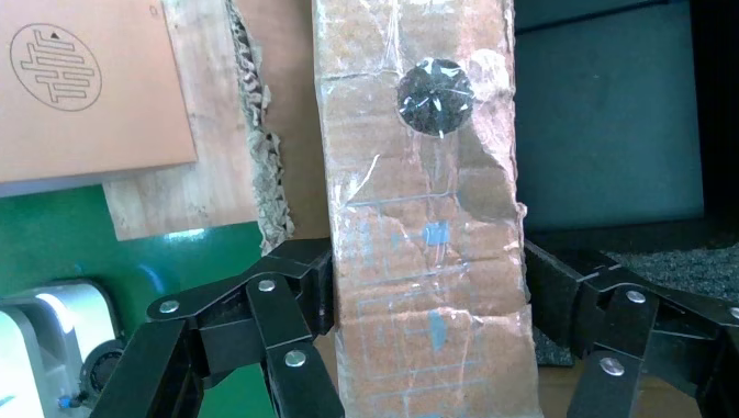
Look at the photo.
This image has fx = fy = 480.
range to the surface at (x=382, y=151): 12.8 centimetres
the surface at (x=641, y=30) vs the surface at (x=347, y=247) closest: the surface at (x=347, y=247)
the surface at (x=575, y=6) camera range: 37.0 centimetres
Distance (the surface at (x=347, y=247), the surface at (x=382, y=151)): 2.7 centimetres
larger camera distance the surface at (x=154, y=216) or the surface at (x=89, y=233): the surface at (x=89, y=233)
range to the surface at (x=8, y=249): 182.8 centimetres
